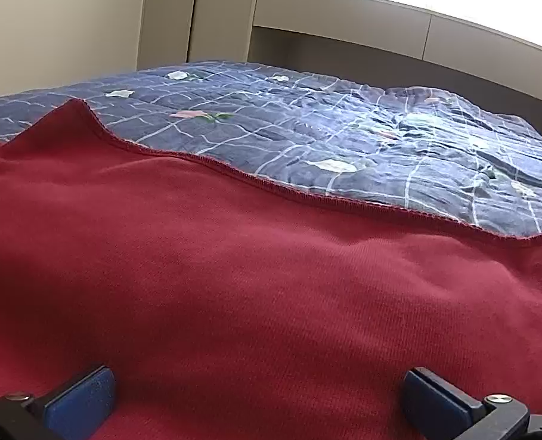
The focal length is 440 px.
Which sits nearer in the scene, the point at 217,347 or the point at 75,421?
the point at 75,421

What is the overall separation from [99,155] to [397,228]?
211 mm

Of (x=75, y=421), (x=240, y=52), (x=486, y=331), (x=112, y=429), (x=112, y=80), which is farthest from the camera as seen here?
(x=240, y=52)

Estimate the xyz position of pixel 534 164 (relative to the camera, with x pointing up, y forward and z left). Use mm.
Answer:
(102, 651, -439)

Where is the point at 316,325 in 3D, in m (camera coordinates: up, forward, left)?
(-0.039, 0.161, -0.017)

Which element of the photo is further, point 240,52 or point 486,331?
point 240,52

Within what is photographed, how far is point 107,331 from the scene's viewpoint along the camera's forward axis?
155 millimetres

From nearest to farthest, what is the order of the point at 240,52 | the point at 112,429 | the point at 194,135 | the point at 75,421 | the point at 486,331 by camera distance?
1. the point at 75,421
2. the point at 112,429
3. the point at 486,331
4. the point at 194,135
5. the point at 240,52

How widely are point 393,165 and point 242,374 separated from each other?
1.265ft

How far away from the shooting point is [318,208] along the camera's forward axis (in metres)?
0.282

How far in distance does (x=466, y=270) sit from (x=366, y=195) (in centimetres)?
14.8

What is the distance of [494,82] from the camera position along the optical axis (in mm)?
1550

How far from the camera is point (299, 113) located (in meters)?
0.686

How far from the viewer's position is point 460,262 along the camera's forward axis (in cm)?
23.3

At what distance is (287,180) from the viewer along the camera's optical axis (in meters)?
0.389

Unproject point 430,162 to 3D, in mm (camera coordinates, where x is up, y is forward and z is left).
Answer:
(70, 496, -185)

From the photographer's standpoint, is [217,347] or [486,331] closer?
[217,347]

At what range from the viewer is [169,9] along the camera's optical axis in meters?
1.775

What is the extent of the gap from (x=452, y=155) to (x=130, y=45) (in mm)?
1688

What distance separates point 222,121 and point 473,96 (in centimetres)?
142.6

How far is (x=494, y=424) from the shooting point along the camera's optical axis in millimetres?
75

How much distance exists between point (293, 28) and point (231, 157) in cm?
143.7

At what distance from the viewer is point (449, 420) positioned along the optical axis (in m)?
0.099
